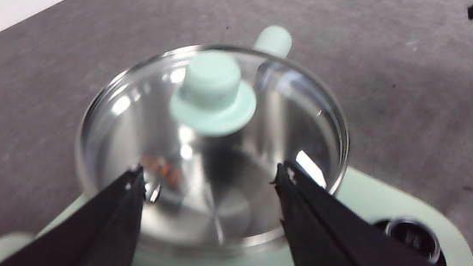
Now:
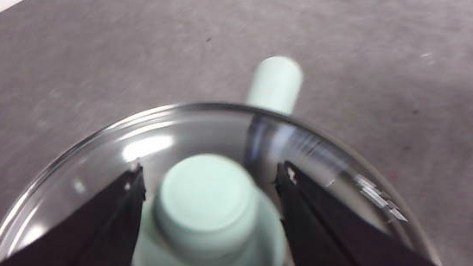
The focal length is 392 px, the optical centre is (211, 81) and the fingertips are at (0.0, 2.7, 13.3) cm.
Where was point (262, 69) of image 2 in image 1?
[263, 34]
